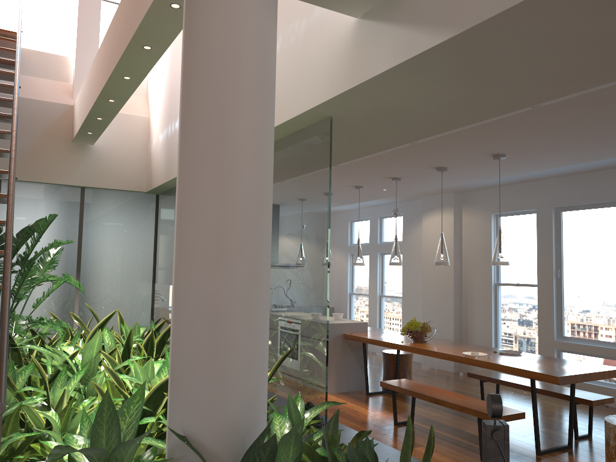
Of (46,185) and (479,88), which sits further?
(46,185)

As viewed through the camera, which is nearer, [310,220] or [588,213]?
[310,220]

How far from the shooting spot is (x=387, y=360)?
6.73 meters

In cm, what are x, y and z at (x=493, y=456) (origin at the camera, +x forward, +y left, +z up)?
(225, -78, -95)

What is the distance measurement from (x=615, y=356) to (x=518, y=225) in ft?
6.91

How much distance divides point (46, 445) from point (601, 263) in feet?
20.0

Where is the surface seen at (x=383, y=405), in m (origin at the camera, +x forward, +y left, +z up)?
(5.87, -0.83, -1.92)

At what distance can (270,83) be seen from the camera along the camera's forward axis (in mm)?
1811

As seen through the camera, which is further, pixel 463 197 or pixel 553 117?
pixel 463 197

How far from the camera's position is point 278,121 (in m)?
3.02

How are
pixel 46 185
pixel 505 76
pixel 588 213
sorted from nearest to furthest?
pixel 505 76 → pixel 46 185 → pixel 588 213

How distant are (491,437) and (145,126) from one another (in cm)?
481

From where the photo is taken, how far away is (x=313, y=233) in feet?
9.54

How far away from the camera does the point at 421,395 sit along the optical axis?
15.5ft

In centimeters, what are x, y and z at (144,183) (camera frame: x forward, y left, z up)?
(577, 177, 51)

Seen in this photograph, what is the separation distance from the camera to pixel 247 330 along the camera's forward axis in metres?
1.68

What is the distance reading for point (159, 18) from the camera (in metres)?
2.70

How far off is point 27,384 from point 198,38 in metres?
2.73

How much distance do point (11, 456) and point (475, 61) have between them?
2.69m

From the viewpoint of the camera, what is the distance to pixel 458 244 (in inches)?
320

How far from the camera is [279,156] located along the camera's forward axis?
10.9ft

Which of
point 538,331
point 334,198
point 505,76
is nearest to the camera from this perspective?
point 505,76

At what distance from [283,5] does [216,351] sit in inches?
85.8
